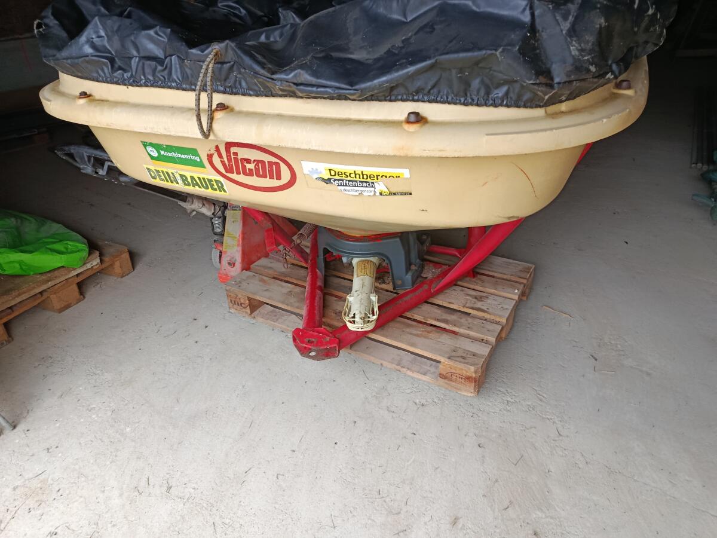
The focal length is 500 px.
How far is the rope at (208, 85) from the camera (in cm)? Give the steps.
Endpoints: (213, 47), (203, 138)
Physical span ≈ 21.9 cm
Span in the image = sqrt((213 - 203)^2 + (138 - 47)^2) = 92 px
Depth = focal length * physical span / span in the image = 500 * 21.9 / 92 = 119.0 cm
